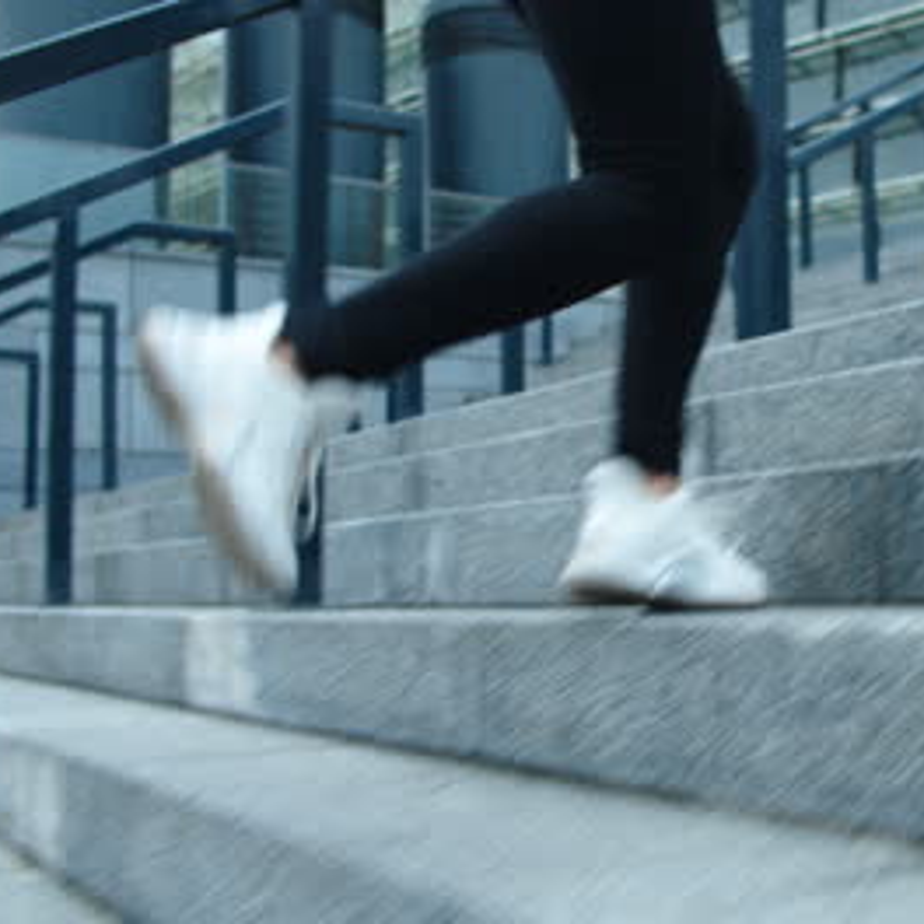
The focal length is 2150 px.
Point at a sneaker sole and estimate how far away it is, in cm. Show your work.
Location: (204, 474)
Edge pixels: (138, 330), (264, 589)
Span in pixels = sqrt((264 - 138)^2 + (589 - 330)^2) = 288 px
Actual span ≈ 26.9 cm
Depth = focal length * actual span / span in pixels = 2150 * 26.9 / 288 = 200.8 cm
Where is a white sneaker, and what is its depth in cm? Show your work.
Location: (243, 428)
Edge pixels: (201, 316), (295, 586)
Span in pixels = sqrt((295 - 201)^2 + (586 - 316)^2) = 286 px
Actual span ≈ 26.7 cm
Depth = focal length * actual span / span in pixels = 2150 * 26.7 / 286 = 200.7 cm
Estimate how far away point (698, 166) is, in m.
1.979
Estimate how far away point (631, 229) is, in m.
1.959
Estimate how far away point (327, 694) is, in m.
2.395
